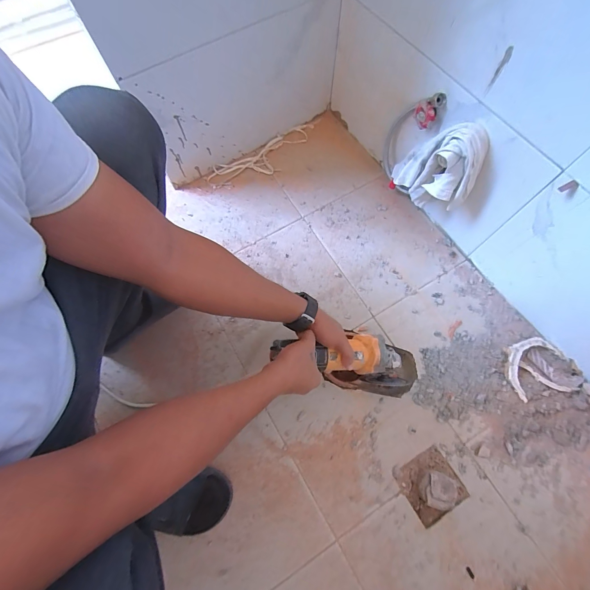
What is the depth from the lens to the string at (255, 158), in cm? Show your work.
Edge pixels: (205, 180), (314, 125)
True size parallel to the image plane ~ 32.2 cm
Size in the image = sqrt((314 - 205)**2 + (180 - 125)**2) = 122 px
Focal length ~ 310 px
Distance = focal length * true size / size in the image = 310 * 32.2 / 122 = 81.8 cm
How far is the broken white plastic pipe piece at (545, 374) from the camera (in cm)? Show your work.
Edge pixels: (515, 392), (581, 377)
True size parallel to the image plane ~ 13.4 cm
Size in the image = sqrt((581 - 515)**2 + (392 - 377)**2) = 68 px
Distance = focal length * true size / size in the image = 310 * 13.4 / 68 = 61.1 cm
